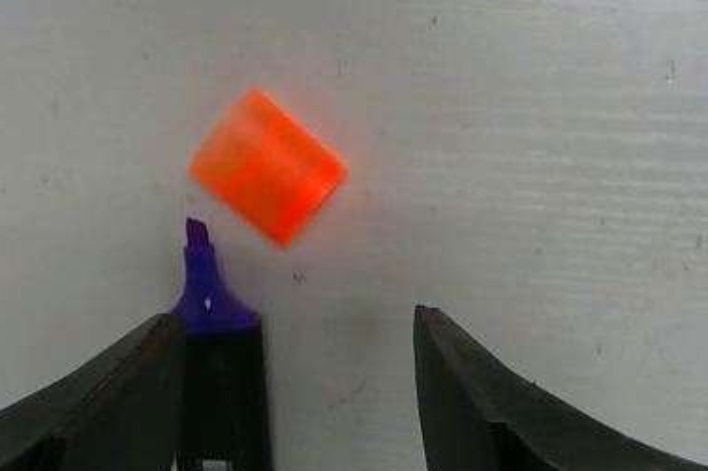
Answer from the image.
Looking at the orange cap, how wide is it? Give it in centimetres. Answer in JSON.
=> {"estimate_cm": 3.1}
